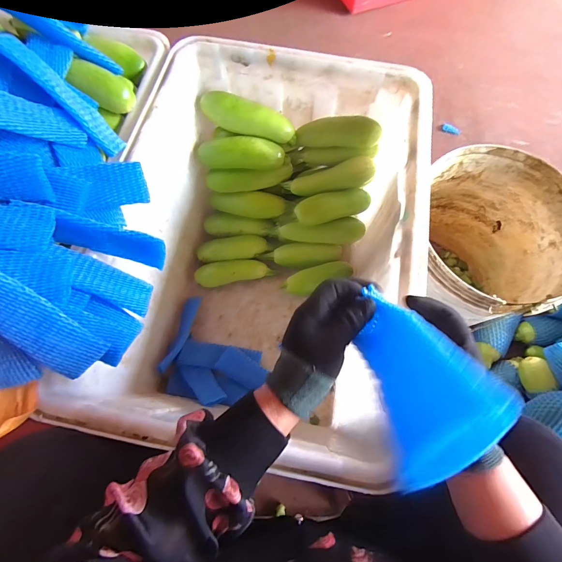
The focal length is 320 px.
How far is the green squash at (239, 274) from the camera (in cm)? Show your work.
Endpoints: (194, 279), (266, 265)
Actual span ≈ 18.4 cm
Span in the image = √((266 - 194)² + (279 - 265)²) = 73 px
Depth = focal length · actual span / span in the image = 320 · 18.4 / 73 = 80.7 cm
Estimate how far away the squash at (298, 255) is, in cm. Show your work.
Endpoints: (263, 255), (342, 255)
Actual span ≈ 20.3 cm
Span in the image = 342 - 263 = 79 px
Depth = focal length · actual span / span in the image = 320 · 20.3 / 79 = 82.2 cm
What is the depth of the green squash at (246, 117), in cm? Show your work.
Endpoints: (198, 102), (294, 136)
Actual span ≈ 21.4 cm
Span in the image = √((294 - 198)² + (136 - 102)²) = 102 px
Depth = focal length · actual span / span in the image = 320 · 21.4 / 102 = 67.1 cm
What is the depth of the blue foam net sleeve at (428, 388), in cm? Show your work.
Endpoints: (362, 289), (521, 414)
Actual span ≈ 14.1 cm
Span in the image = √((521 - 362)² + (414 - 289)²) = 202 px
Depth = focal length · actual span / span in the image = 320 · 14.1 / 202 = 22.3 cm
